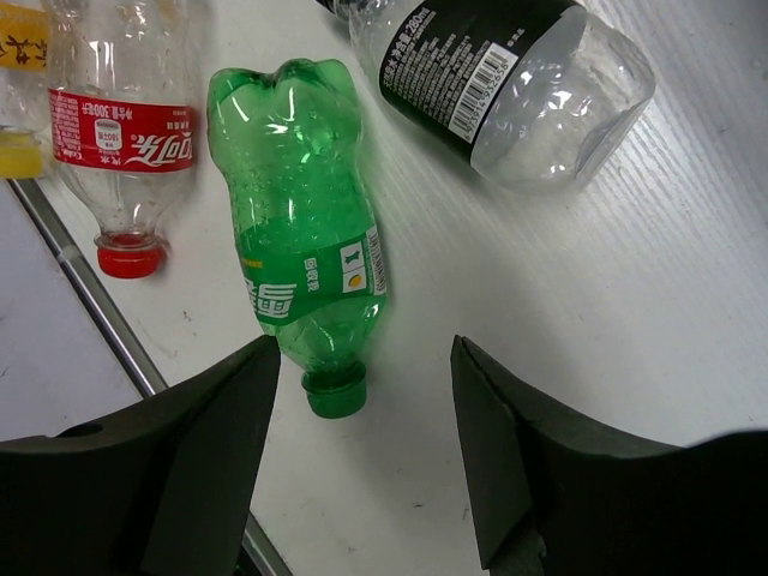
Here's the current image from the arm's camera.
<question>Tell me the along-axis distance from the gripper's tips to the black-label bottle seen at 503,73.
A. 1.5 cm
B. 6.0 cm
C. 3.0 cm
D. 0.7 cm</question>
<answer>B.</answer>
<question>How far should you strafe to line up with the black-label bottle seen at 503,73?
A. 4.2 cm left
B. 4.2 cm right</question>
<answer>B.</answer>
<question>The red-label bottle seen at 120,144 — left of the gripper or not?
A. Yes
B. No</question>
<answer>A.</answer>
<question>Would moving the gripper 7 cm in its pointing direction leave it still before the red-label bottle seen at 120,144?
A. Yes
B. No</question>
<answer>A.</answer>
